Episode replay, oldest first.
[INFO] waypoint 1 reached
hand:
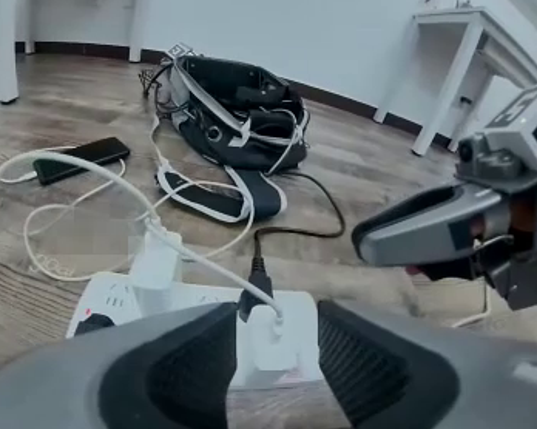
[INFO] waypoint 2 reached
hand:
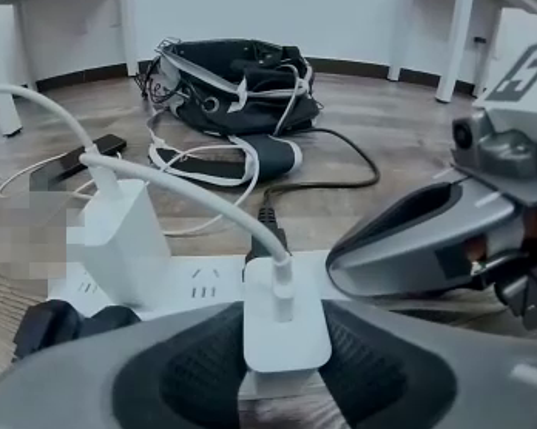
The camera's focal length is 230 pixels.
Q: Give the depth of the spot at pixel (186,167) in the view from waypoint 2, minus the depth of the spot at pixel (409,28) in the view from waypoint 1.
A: -75.1cm
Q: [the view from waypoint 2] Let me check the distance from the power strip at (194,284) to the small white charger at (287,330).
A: Around 8.4cm
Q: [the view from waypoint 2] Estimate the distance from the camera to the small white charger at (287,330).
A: Around 8.5cm
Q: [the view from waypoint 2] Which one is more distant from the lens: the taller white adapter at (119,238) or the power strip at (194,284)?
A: The power strip
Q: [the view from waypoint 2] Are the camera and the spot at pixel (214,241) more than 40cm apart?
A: No
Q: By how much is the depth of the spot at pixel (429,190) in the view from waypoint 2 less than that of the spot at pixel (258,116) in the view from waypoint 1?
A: 28.9cm
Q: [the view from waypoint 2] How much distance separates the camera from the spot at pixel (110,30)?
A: Around 101.8cm
